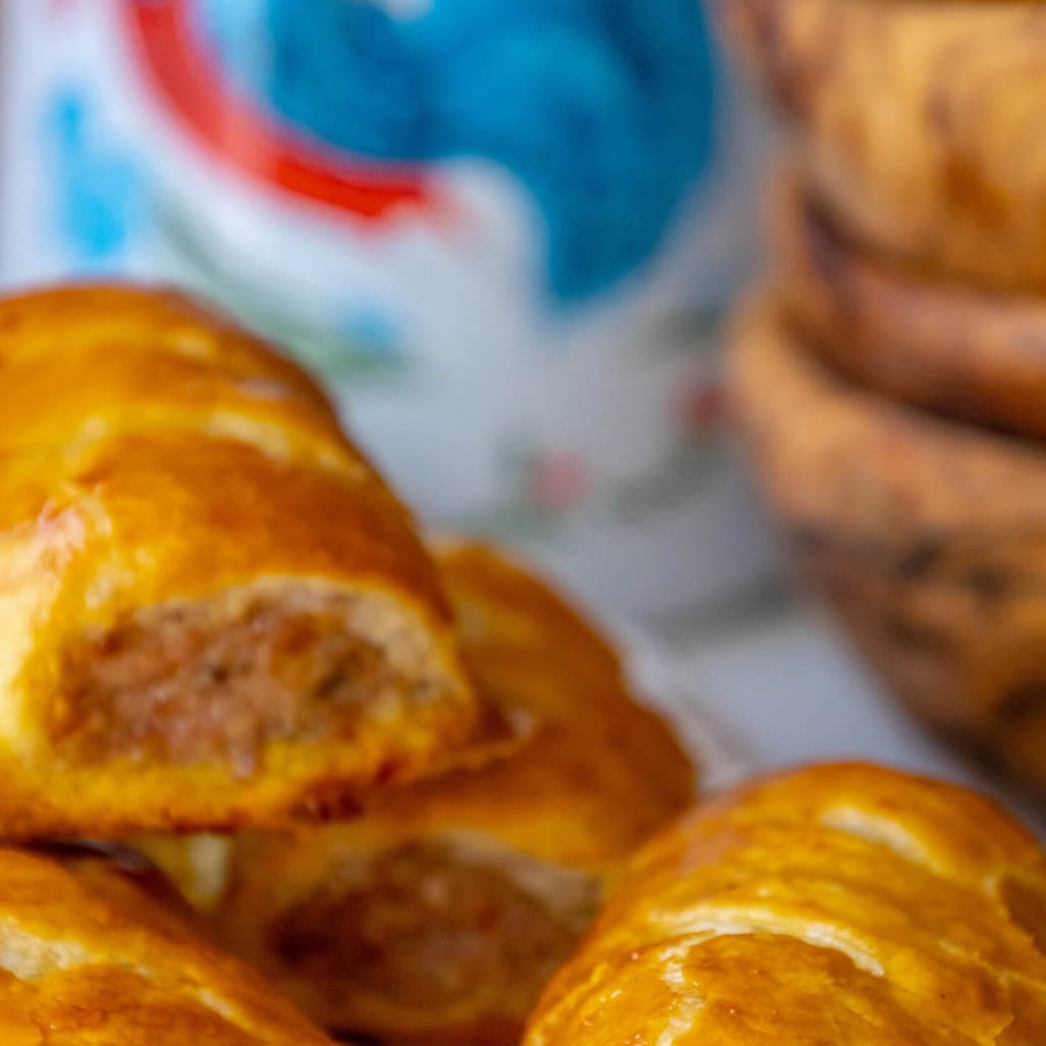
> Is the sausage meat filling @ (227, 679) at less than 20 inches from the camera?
Yes.
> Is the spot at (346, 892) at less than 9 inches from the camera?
No.
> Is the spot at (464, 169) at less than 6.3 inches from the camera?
No.
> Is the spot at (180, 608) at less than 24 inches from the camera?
Yes.
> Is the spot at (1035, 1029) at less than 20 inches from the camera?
Yes.
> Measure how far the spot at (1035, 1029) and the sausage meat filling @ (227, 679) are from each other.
0.076 metres.
